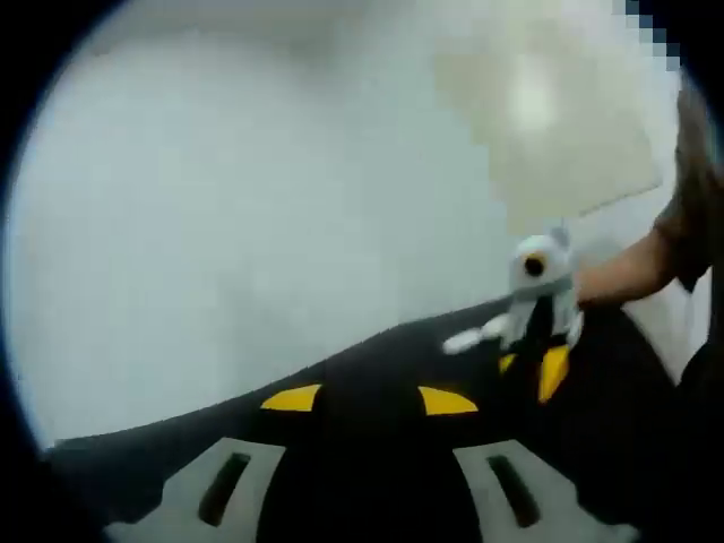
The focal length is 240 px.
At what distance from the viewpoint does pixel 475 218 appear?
681mm

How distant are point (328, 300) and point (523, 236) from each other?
62.7cm

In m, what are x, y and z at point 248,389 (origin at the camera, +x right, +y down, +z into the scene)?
(-0.304, 0.274, 0.491)

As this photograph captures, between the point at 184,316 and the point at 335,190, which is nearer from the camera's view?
the point at 184,316

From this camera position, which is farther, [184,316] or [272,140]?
[272,140]

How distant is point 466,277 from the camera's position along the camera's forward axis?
0.733 metres

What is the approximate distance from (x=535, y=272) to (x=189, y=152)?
2.785 ft

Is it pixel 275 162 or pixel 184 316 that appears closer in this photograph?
pixel 184 316

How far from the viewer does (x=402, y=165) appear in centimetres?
79.6

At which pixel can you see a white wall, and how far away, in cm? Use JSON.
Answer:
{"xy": [226, 192], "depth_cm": 56.1}

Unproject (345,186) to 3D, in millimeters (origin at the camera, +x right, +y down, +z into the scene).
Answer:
(-102, -370, 904)

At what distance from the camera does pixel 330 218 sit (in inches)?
32.10

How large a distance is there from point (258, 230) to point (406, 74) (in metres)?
0.815

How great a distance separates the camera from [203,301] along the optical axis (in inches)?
18.43

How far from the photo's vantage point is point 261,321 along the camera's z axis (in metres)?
0.570

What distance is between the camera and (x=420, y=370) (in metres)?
0.343

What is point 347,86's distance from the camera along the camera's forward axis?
2.801 ft

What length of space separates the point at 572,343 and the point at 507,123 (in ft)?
2.303

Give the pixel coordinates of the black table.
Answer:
[373,362]
